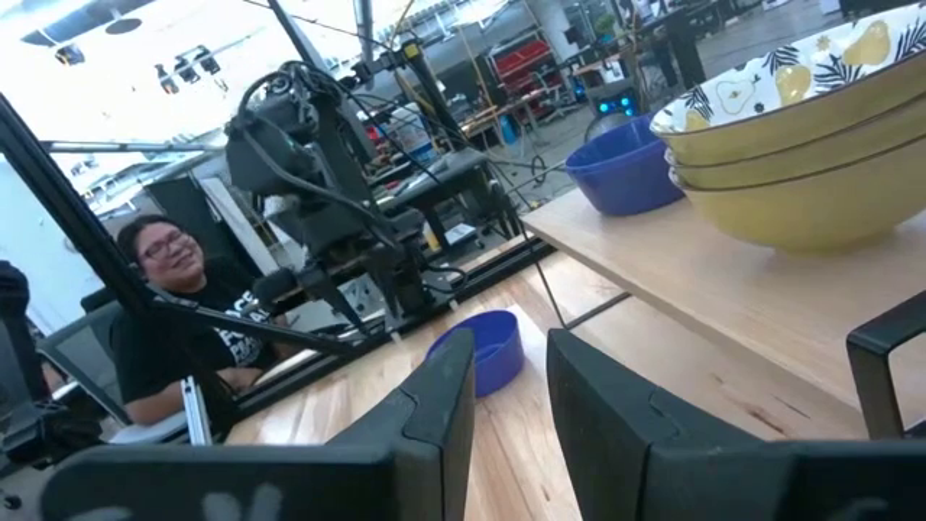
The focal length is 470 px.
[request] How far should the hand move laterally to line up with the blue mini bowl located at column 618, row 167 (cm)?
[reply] Right: 10.4 cm
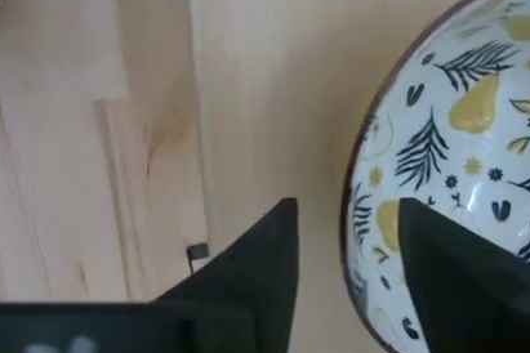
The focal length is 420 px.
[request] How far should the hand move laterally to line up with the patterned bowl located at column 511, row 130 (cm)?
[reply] Right: 6.7 cm
